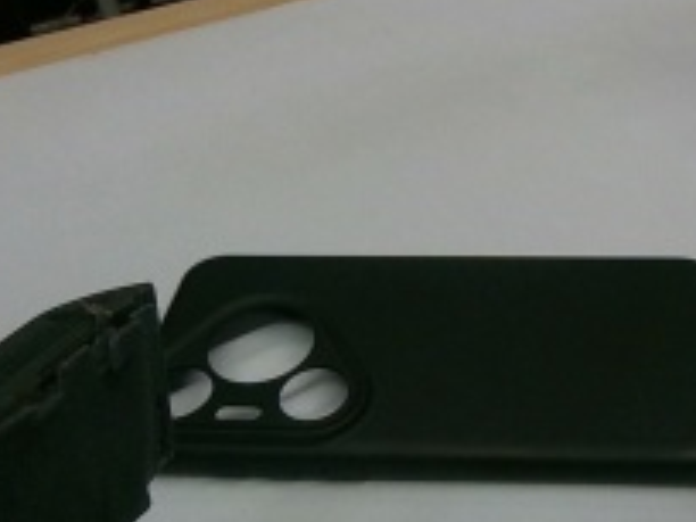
the point at (35, 141) observed depth:
33.4 centimetres
the point at (653, 414) camera range:
17.1 centimetres
camera range to the point at (588, 301):
20.3 centimetres
3D dist the point at (35, 141) to the point at (557, 510):
26.7 centimetres
the point at (653, 414)–the point at (588, 301) distance:
4.2 centimetres
